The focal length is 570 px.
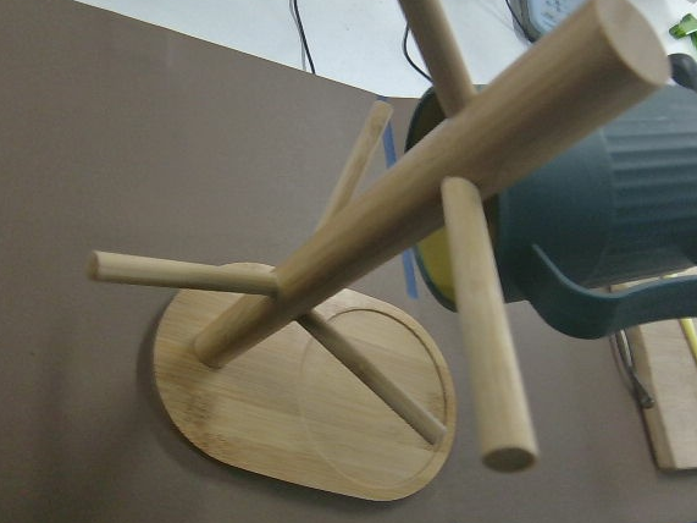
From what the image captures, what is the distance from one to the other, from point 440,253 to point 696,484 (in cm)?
48.7

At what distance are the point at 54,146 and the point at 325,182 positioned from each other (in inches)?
7.50

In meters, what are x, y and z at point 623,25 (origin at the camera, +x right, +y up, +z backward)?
(0.061, 0.052, -0.127)

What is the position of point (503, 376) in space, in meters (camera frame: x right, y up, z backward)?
(0.031, -0.023, -0.113)

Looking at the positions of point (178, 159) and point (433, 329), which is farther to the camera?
point (433, 329)

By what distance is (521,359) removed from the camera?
0.487m

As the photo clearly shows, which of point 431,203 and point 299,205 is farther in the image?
point 299,205

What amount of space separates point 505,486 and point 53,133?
1.303ft

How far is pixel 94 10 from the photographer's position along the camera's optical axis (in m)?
0.397

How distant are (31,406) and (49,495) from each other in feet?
0.149

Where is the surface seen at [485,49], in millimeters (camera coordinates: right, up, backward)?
(200, 310, -837)

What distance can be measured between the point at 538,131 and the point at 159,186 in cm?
28.9

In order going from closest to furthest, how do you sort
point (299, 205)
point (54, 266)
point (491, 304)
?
point (491, 304)
point (54, 266)
point (299, 205)

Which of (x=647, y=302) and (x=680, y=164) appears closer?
(x=647, y=302)

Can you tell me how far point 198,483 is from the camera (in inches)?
12.44

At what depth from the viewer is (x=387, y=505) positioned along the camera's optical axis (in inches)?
14.56

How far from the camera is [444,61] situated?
151 mm

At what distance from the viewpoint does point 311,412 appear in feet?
1.175

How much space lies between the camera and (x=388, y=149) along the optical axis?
1.631ft

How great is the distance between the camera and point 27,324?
0.302 metres

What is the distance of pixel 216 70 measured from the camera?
1.422 ft

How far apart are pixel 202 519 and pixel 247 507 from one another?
2.7 centimetres

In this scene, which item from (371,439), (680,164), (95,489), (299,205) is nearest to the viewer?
(680,164)
